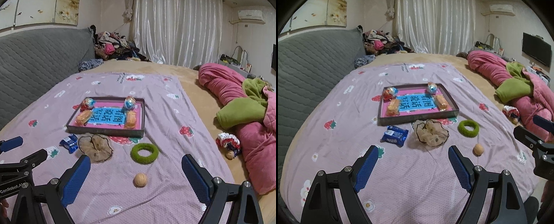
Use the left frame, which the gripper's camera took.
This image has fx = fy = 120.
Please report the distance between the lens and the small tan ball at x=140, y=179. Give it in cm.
24.9 centimetres
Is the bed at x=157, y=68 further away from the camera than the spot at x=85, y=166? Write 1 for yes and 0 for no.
1
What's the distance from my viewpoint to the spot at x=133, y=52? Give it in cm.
196.0 centimetres
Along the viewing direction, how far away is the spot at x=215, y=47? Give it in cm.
221.7 centimetres
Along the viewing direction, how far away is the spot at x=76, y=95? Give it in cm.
65.1 centimetres
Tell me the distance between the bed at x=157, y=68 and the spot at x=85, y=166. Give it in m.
1.363 metres
